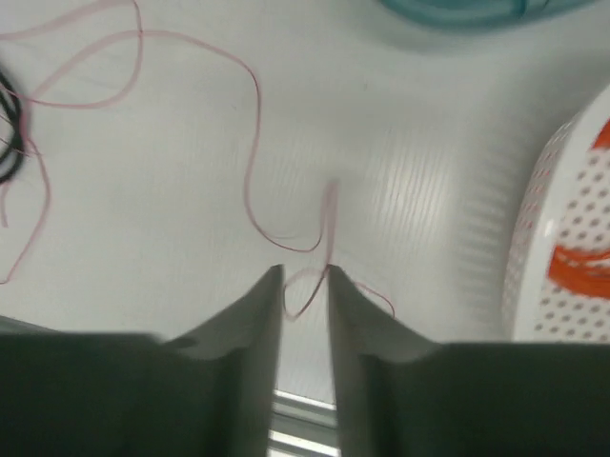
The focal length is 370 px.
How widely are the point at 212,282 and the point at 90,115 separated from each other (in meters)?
0.160

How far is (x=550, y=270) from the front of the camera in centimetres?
26.3

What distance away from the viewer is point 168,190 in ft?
0.951

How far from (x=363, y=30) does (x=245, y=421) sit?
0.258 metres

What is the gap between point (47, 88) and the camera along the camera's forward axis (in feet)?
0.929

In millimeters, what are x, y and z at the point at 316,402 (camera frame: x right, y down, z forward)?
(9, 145, 316)

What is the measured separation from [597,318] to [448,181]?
5.96 inches

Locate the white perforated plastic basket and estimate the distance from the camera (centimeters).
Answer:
(534, 239), 19.2 centimeters

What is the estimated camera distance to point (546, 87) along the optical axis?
0.813 feet

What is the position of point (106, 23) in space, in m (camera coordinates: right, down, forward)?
(-0.146, -0.153, 0.268)

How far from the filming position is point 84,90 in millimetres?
281

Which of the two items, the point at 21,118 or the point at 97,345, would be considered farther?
the point at 21,118

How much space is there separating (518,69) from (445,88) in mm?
49

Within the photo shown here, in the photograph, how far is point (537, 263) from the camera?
0.193 m

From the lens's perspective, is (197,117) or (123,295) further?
(123,295)

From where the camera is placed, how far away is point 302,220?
284 millimetres

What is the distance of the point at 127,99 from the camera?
278mm

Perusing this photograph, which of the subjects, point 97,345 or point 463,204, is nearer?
point 97,345

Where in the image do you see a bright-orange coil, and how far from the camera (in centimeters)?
(577, 266), 26.2 centimeters
